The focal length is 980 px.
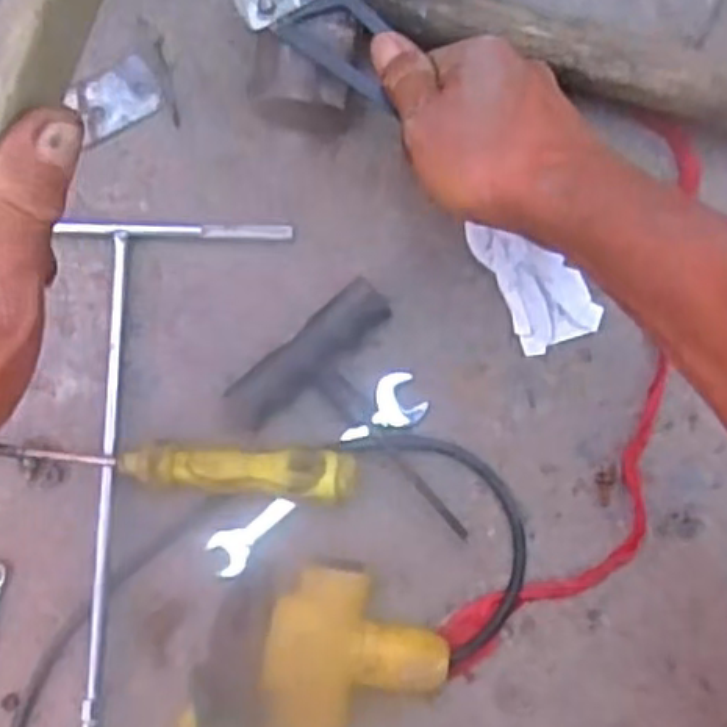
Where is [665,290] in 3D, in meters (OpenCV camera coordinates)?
(0.108, -0.026, 0.347)

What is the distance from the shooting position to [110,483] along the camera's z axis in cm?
51.5

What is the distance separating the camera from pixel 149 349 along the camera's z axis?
52.7cm

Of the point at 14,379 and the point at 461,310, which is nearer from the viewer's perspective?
the point at 14,379

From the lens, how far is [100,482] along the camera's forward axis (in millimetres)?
517

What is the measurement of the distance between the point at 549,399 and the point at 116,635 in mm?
260

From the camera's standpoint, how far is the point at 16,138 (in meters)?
0.283

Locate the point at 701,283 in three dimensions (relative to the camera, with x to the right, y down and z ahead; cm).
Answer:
(11.6, -2.7, 33.3)

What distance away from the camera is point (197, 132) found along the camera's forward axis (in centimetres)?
52.7

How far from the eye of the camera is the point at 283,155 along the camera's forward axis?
0.520 m

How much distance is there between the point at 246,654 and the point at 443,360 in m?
0.186

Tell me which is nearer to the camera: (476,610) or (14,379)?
(14,379)

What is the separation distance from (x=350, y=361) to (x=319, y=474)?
7.0 cm

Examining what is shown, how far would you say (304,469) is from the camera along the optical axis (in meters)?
0.480

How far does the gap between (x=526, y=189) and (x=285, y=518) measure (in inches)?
8.66

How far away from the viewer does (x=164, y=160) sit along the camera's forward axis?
1.730 ft

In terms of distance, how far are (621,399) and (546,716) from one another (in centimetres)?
17.1

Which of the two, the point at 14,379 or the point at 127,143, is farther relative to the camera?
the point at 127,143

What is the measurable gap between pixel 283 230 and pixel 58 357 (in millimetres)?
139

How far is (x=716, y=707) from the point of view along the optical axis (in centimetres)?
49.9

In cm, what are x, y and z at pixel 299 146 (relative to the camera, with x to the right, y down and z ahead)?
(-3.4, -11.5, 51.8)
